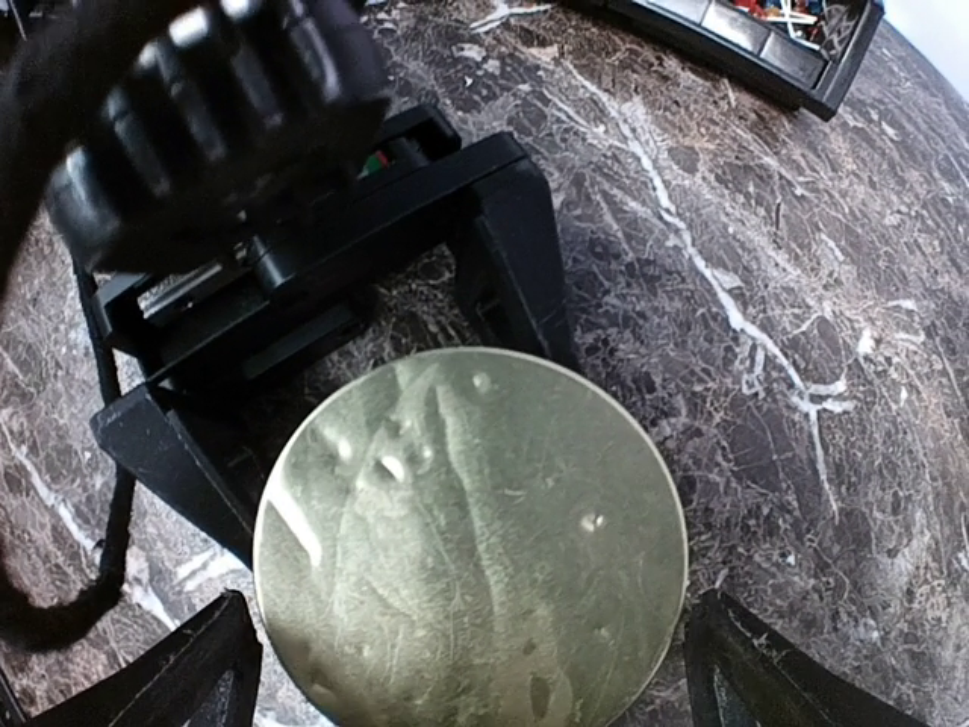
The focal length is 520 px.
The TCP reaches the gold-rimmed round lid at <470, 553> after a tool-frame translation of 0.0 cm to the left, 1.9 cm up and 0.3 cm forward.
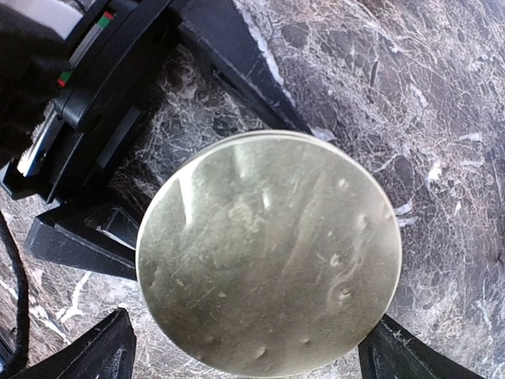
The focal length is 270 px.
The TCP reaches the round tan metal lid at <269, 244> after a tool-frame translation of 0.6 cm to the right, 4.2 cm up and 0.2 cm back.
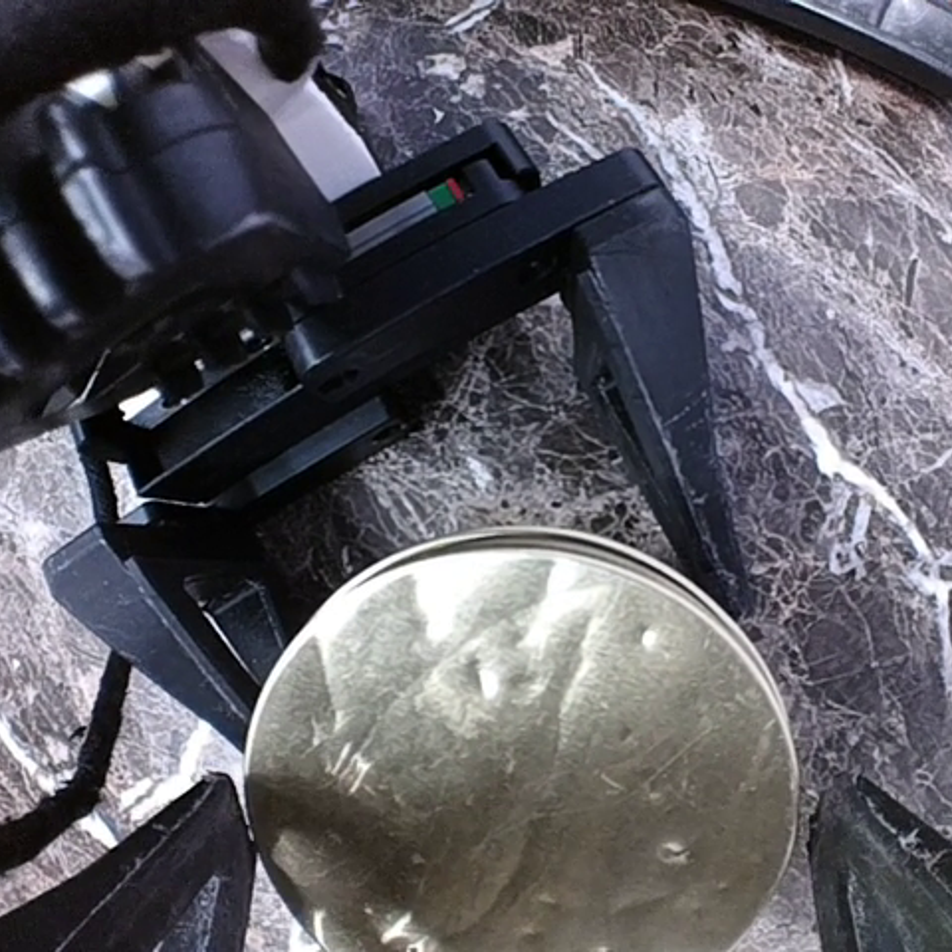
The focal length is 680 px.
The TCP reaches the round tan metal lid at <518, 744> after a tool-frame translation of 0.2 cm to the left, 1.8 cm up and 0.0 cm forward.
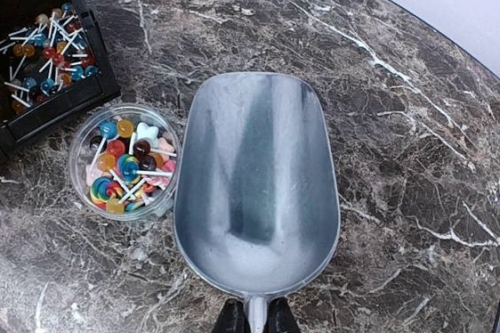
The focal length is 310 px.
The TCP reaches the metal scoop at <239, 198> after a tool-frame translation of 0.6 cm to the left, 2.1 cm up and 3.9 cm forward.
